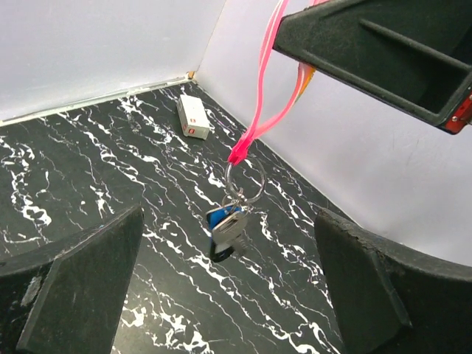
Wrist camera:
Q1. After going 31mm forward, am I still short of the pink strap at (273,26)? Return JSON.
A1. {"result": true}

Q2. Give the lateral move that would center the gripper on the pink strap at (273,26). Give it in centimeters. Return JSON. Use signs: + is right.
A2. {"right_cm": 2.0}

